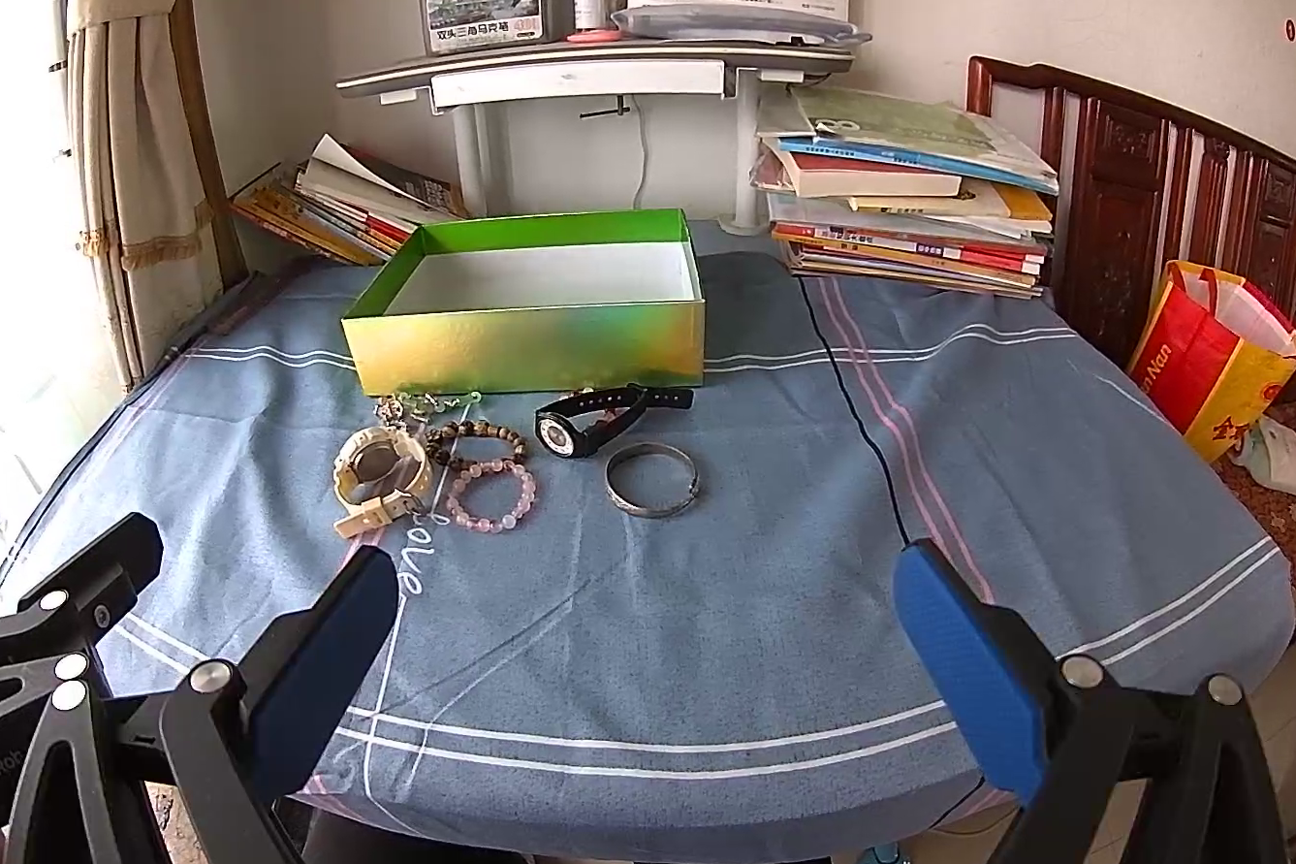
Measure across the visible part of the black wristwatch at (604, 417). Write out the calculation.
Actual size ~ 11.5 cm
Opposite edges: (538, 439), (690, 389)
Size in pixels = sqrt((690 - 538)**2 + (439 - 389)**2) = 160 px
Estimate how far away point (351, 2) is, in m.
0.612
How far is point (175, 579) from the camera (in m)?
0.285
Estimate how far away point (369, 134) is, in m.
0.722
